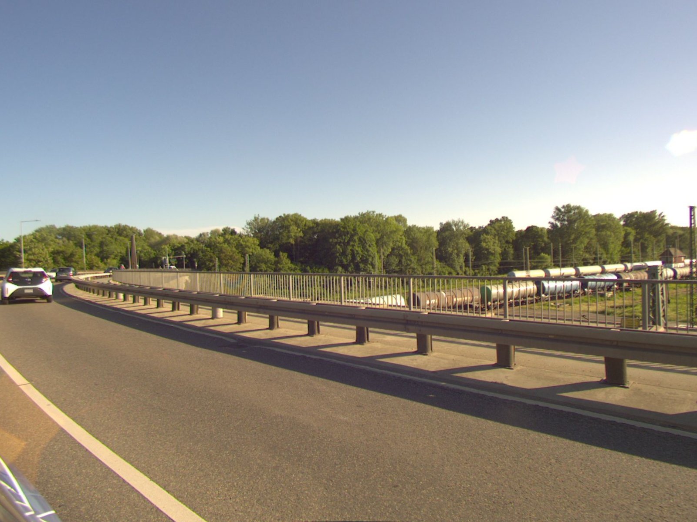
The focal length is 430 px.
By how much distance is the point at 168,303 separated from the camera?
15.1m

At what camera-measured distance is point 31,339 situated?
885 cm

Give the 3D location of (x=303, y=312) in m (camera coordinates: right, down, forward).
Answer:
(-0.85, 0.96, 8.28)

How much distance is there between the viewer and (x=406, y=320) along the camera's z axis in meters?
6.61

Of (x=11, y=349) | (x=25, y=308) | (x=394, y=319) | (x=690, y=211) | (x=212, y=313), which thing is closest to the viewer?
(x=394, y=319)

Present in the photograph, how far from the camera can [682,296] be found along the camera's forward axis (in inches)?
263

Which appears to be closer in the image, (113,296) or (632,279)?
(632,279)

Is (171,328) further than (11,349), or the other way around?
(171,328)

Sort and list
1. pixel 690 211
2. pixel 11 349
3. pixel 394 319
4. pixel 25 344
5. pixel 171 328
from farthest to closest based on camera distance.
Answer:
pixel 690 211, pixel 171 328, pixel 25 344, pixel 11 349, pixel 394 319

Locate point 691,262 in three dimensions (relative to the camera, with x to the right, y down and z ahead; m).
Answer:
(38.41, 0.17, 48.05)

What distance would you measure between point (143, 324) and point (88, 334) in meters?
1.85

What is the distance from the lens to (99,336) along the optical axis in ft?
30.0

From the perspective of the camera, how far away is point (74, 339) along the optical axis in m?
8.98

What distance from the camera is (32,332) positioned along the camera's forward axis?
978cm

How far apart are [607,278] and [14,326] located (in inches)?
518

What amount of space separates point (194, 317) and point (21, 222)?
73601 mm

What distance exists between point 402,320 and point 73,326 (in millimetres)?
8735

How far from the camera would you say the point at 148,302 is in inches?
604

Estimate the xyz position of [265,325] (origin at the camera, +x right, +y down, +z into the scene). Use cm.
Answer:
(-185, 139, 972)

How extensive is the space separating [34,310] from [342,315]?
12.7 meters

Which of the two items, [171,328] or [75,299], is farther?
[75,299]

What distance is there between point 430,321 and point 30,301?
64.7 feet

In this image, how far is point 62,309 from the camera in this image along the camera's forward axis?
15.2m
